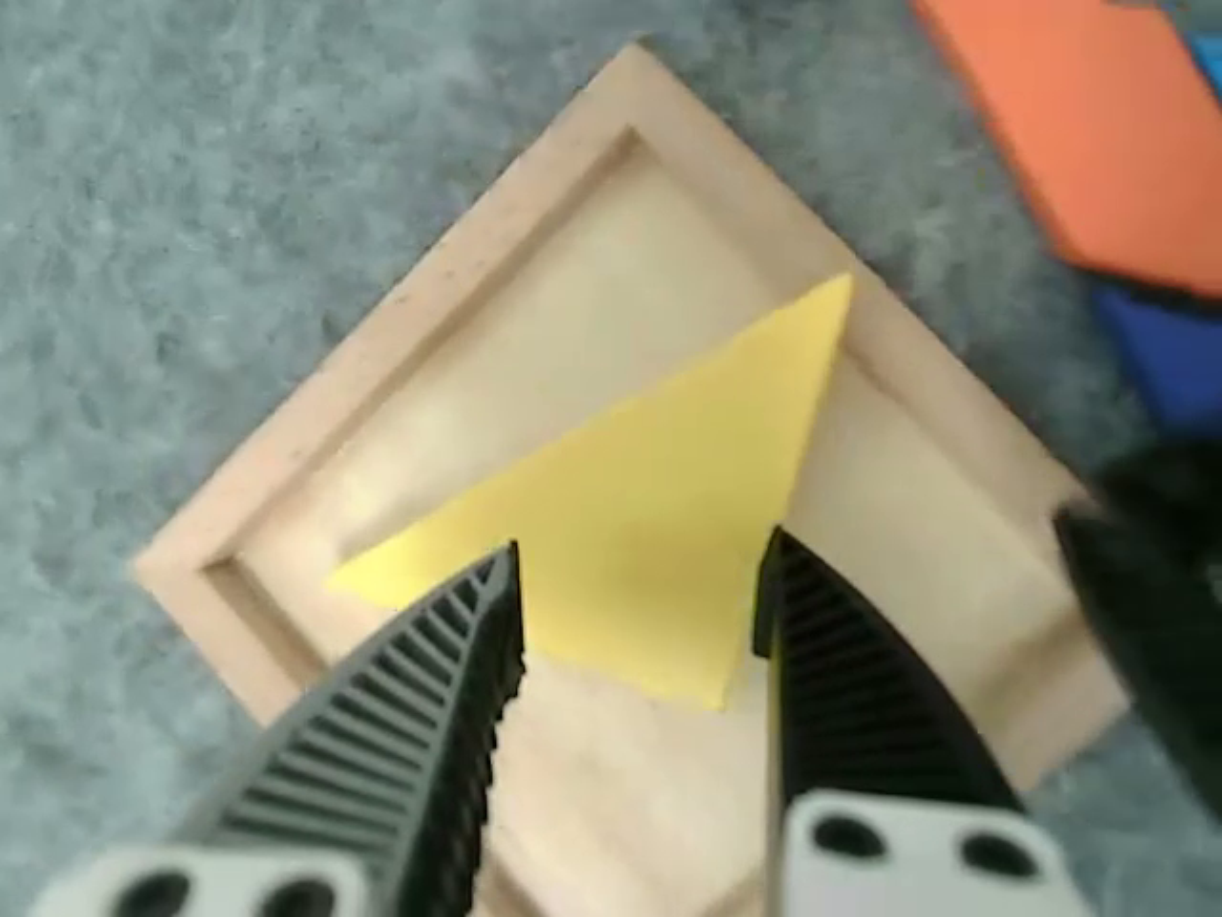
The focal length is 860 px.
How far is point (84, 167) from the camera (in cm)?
15.8
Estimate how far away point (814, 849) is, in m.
0.072
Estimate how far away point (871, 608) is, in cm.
10.4
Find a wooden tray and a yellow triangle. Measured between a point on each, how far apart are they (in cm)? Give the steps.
Wooden tray: pixel (638, 237), depth ≈ 14.3 cm
Yellow triangle: pixel (642, 516), depth ≈ 13.4 cm
Gap across the image ≈ 4.6 cm
Depth gap = 14.3 - 13.4 = 0.9 cm
Total distance = √(gap across the image² + depth gap²) = √(4.6² + 0.9²) = 4.7 cm
